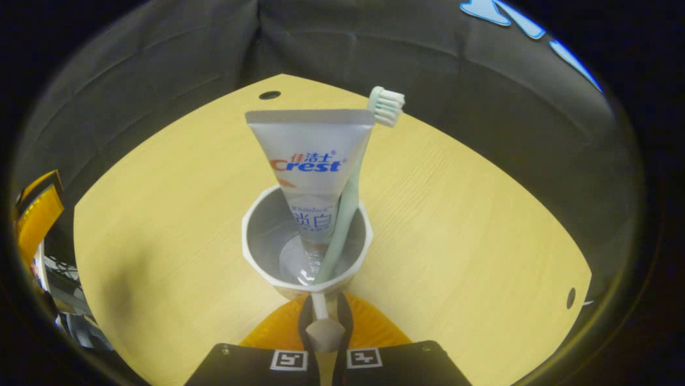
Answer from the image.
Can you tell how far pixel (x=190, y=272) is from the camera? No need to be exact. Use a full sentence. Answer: From the viewpoint of this photo, pixel (x=190, y=272) is 217 mm away.
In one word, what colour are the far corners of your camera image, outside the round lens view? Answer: Black
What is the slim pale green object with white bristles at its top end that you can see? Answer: It is a toothbrush.
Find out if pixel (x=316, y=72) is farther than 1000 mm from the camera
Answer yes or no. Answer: no
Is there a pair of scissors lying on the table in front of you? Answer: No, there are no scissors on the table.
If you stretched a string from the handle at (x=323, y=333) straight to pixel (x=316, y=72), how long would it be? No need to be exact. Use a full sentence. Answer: In the real scene, the handle at (x=323, y=333) and pixel (x=316, y=72) are separated by 723 mm, point to point.
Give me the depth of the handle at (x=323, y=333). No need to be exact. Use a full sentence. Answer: In camera coordinates, the handle at (x=323, y=333) has a depth of 85 mm.
